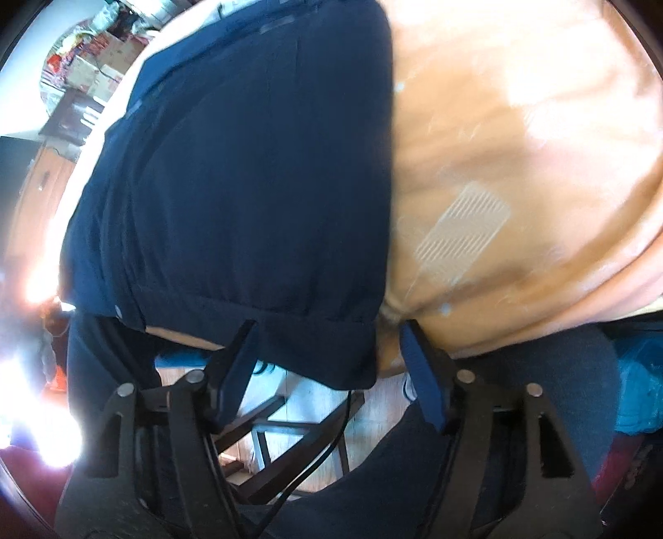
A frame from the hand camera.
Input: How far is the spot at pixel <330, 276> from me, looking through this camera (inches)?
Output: about 5.0 in
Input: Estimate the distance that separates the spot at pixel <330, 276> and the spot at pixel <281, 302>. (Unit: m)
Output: about 0.033 m
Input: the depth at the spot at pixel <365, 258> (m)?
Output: about 0.121 m
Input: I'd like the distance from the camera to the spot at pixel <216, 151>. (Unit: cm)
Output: about 14.4 cm
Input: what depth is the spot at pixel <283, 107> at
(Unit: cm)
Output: about 12.6 cm
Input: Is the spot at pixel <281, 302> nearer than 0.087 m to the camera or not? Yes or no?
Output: no
